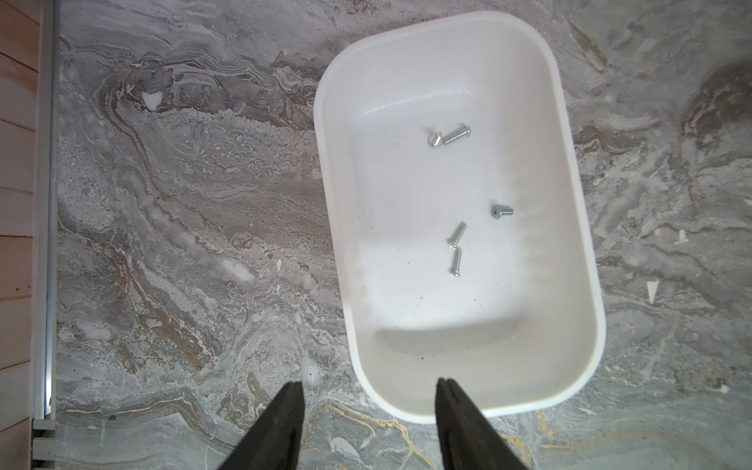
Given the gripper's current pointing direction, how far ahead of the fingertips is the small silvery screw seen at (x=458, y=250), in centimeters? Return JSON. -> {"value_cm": 13.6}
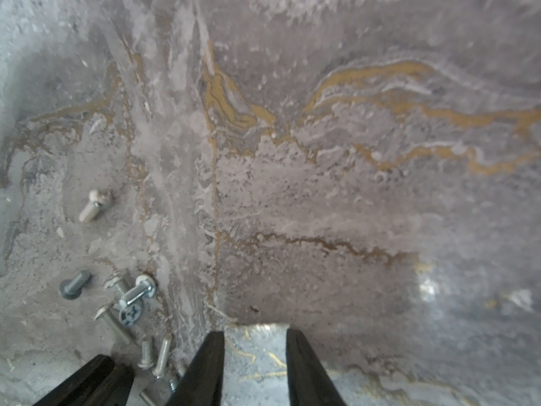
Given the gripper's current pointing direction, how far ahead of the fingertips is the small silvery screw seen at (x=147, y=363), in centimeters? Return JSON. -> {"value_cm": 1.7}
